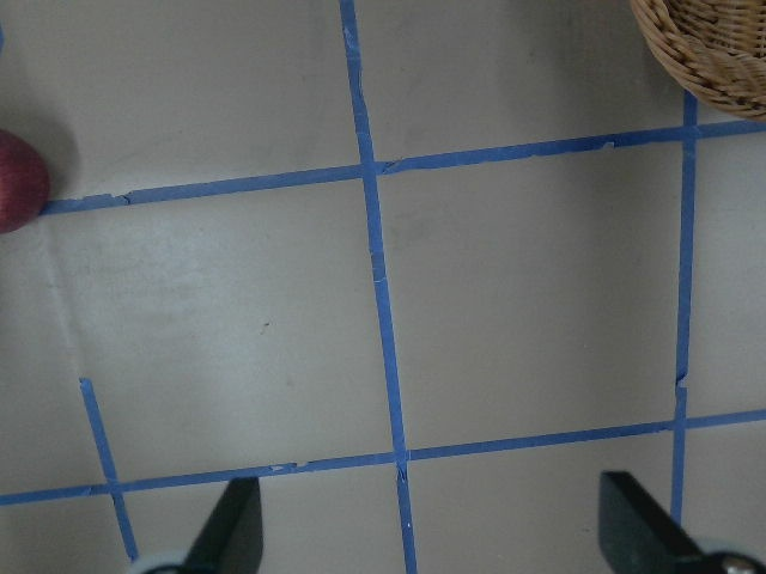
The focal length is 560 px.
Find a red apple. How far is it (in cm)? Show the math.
Location: (25, 182)
Endpoints: (25, 142), (25, 224)
Size in pixels = 224 - 142 = 82 px
Real size ≈ 5.7 cm
Distance from the camera = focal length · real size / size in pixels = 560 · 5.7 / 82 = 38.9 cm
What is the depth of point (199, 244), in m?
0.420
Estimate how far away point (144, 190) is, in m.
0.409
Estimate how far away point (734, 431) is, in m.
0.472
